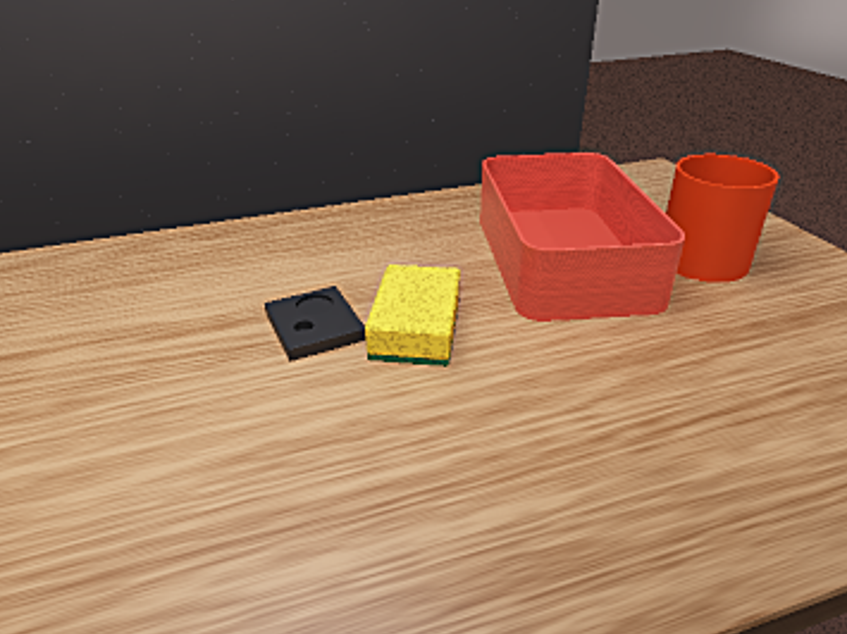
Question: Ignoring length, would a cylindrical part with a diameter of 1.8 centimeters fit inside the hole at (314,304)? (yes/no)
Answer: yes

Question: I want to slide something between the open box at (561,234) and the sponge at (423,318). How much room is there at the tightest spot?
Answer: 4.8 centimeters

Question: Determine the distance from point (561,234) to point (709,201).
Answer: 15.9 centimeters

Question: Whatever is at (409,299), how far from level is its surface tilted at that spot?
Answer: 0°

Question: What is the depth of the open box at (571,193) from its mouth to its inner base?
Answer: 6.7 centimeters

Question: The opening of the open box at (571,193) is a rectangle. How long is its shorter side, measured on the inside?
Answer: 13.4 centimeters

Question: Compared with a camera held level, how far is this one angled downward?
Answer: 34°

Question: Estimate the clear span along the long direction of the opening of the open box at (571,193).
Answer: 21.9 centimeters

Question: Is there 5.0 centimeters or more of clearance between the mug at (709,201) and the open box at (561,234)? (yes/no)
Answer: no

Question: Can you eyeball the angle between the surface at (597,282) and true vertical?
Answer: 0°

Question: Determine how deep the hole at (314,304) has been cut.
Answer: 0.4 centimeters

